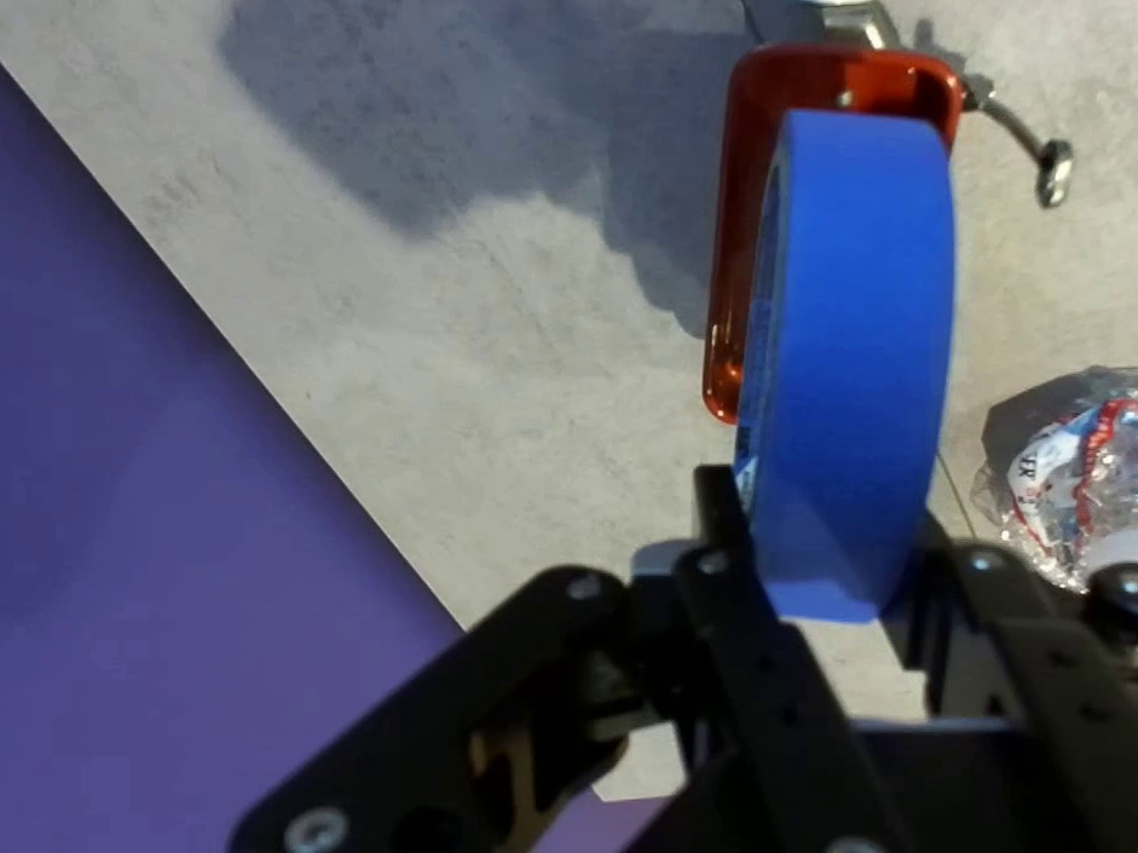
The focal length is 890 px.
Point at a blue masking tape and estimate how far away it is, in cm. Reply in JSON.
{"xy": [855, 243], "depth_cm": 13.2}
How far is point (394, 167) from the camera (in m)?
0.274
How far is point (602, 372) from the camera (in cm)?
29.8
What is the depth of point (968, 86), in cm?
20.3
